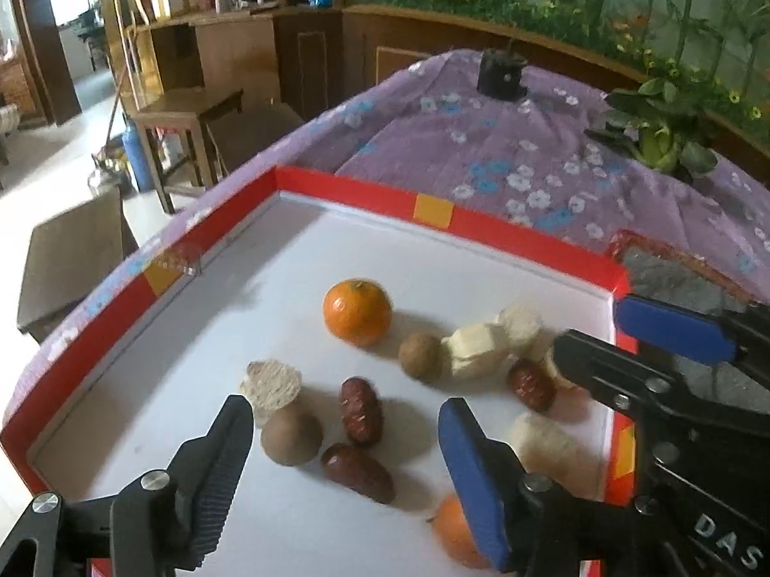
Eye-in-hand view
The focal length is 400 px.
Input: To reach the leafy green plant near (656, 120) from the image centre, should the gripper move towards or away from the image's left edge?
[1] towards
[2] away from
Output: [2]
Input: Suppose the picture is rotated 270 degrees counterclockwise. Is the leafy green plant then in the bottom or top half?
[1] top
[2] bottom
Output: [2]
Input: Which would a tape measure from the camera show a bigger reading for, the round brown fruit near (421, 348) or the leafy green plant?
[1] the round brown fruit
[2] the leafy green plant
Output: [2]
